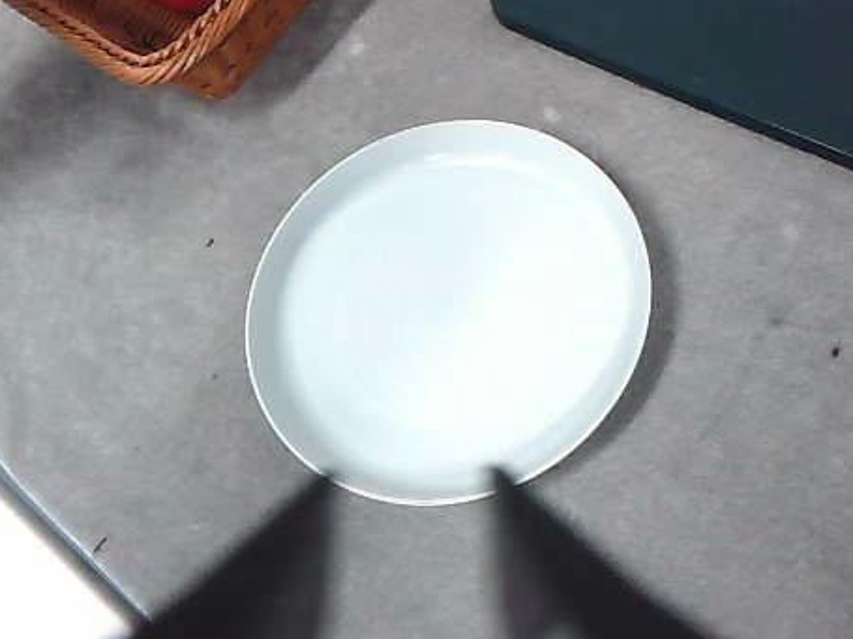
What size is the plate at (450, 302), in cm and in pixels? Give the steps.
Actual span ≈ 18.4 cm
Opposite edges: (248, 312), (649, 312)
Span in pixels = 649 - 248 = 401 px
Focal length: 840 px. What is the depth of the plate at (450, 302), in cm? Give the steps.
Depth = focal length × actual span / span in pixels = 840 × 18.4 / 401 = 38.5 cm
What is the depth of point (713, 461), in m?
0.329
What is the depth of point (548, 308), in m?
0.372
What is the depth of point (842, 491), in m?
0.311
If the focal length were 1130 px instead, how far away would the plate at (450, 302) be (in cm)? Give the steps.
Depth = focal length × actual span / span in pixels = 1130 × 18.4 / 401 = 51.9 cm
